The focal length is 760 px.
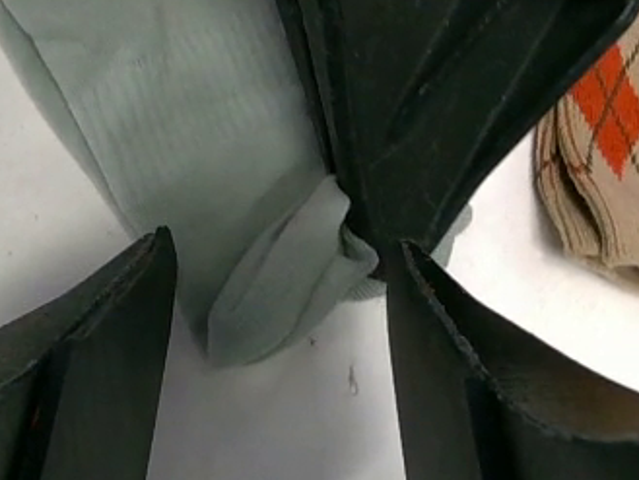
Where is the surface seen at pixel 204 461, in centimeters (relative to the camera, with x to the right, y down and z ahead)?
(-2.4, 4.6, 16.3)

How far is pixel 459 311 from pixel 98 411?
5.0 centimetres

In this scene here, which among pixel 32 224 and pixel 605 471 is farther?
pixel 32 224

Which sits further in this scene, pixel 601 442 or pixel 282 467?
pixel 282 467

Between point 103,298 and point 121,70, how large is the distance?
68mm

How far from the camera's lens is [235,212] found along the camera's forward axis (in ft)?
0.547

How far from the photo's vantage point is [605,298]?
9.18 inches

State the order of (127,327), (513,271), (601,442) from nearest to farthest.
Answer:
1. (601,442)
2. (127,327)
3. (513,271)

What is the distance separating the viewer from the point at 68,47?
155 mm

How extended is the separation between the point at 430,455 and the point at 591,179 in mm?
133

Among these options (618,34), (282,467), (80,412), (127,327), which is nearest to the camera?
(80,412)

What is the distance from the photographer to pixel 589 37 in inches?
5.38

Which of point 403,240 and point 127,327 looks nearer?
point 127,327

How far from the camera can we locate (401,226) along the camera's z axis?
0.505 feet

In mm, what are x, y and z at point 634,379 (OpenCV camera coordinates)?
(95, 42, 235)

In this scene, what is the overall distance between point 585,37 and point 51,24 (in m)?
0.106

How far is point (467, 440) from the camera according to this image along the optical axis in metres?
0.078

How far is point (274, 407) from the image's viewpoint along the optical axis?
172 millimetres

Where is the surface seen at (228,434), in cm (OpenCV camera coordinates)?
(-1.9, 4.1, 16.6)

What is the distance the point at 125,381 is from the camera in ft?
0.377

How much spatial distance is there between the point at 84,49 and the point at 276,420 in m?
0.090

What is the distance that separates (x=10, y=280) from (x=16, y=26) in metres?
0.052

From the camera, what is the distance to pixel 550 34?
137mm
